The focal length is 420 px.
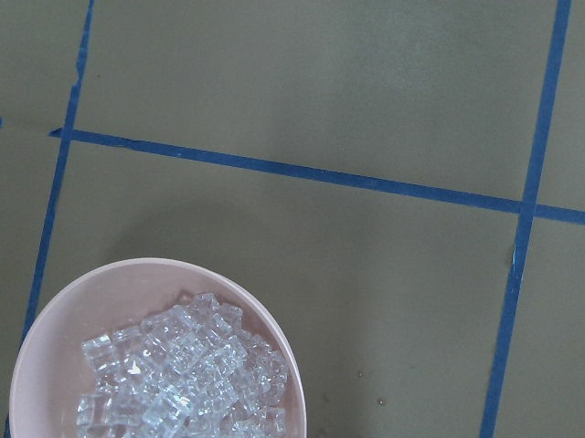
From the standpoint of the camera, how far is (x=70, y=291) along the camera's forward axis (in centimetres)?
28.1

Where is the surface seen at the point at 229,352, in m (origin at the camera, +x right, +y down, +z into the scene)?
(-0.047, 0.099, 0.310)

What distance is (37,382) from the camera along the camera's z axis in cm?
30.1

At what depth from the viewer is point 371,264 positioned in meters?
0.344

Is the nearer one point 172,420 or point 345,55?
point 172,420

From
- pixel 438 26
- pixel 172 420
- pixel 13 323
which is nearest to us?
pixel 172 420

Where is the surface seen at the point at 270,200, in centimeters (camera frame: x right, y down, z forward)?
(-2.0, -1.5, 36.0)

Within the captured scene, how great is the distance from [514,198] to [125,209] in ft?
1.073

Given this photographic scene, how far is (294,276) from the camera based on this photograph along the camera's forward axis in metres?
0.354

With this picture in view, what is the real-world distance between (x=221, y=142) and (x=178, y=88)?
0.065m

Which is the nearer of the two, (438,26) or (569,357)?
(569,357)

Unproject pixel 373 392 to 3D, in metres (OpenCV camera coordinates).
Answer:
(0.064, 0.141, 0.340)

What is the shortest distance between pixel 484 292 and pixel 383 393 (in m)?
0.114

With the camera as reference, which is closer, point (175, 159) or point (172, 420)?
point (172, 420)

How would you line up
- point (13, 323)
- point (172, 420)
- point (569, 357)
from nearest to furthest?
point (172, 420) → point (569, 357) → point (13, 323)

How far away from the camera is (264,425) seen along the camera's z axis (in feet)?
1.002

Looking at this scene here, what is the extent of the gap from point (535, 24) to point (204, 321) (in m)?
0.349

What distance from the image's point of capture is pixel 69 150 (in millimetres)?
392

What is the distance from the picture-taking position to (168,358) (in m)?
0.313

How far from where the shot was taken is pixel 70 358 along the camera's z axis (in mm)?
325

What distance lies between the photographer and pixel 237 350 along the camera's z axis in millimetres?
316

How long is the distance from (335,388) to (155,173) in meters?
0.240

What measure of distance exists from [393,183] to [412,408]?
0.180 metres
